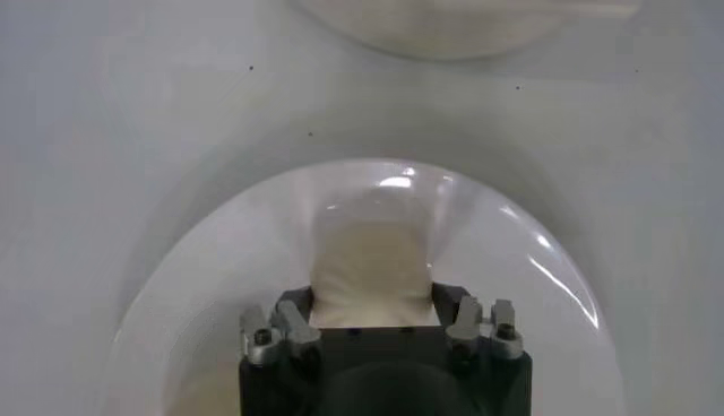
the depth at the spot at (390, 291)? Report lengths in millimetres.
228

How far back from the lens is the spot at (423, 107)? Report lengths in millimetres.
264

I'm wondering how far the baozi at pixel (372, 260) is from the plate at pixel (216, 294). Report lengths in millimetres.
99

